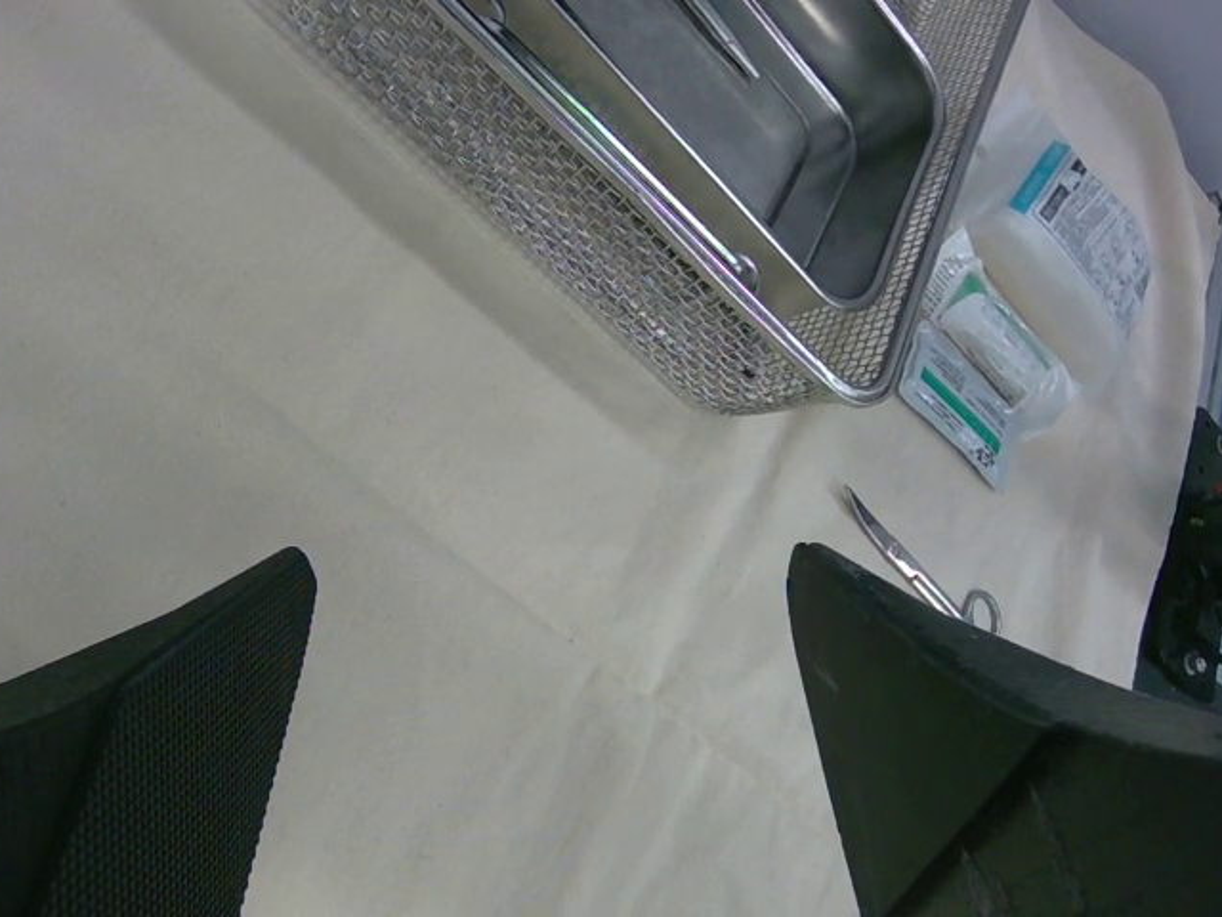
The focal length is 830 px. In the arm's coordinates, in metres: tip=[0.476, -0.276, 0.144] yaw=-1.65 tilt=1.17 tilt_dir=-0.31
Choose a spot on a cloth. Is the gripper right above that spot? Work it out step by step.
Cloth: pixel (140, 339)
Going straight down, the gripper lands at: (360, 601)
Error right in the picture ≈ -0.069 m
Error up in the picture ≈ 0.069 m
Picture right, in the arm's axes = (cos(yaw), sin(yaw)) = (cos(-1.65), sin(-1.65)) = (-0.079, -0.997)
Picture up, in the arm's axes = (-sin(yaw), cos(yaw)) = (0.997, -0.079)
Move = error right × picture right + error up × picture up = -0.069 × (-0.079, -0.997) + 0.069 × (0.997, -0.079) = (0.074, 0.063) m
Goal = tip + move = (0.476, -0.276) + (0.074, 0.063) = (0.550, -0.213) m
Distance to move = √(0.074² + 0.063²) = 0.097 m
Lined up (within 0.02 m)? 0.097 ≥ 0.02, so no
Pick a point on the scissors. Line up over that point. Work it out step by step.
Scissors: pixel (898, 554)
Going straight down, the gripper lands at: (360, 601)
Error right in the picture ≈ 0.258 m
Error up in the picture ≈ 0.032 m
Picture right, in the arm's axes = (cos(yaw), sin(yaw)) = (cos(-1.65), sin(-1.65)) = (-0.079, -0.997)
Picture up, in the arm's axes = (-sin(yaw), cos(yaw)) = (0.997, -0.079)
Move = error right × picture right + error up × picture up = 0.258 × (-0.079, -0.997) + 0.032 × (0.997, -0.079) = (0.012, -0.260) m
Goal = tip + move = (0.476, -0.276) + (0.012, -0.260) = (0.488, -0.536) m
Distance to move = √(0.012² + (-0.260)²) = 0.260 m
Lined up already (within 0.02 m)? 0.260 ≥ 0.02, so no
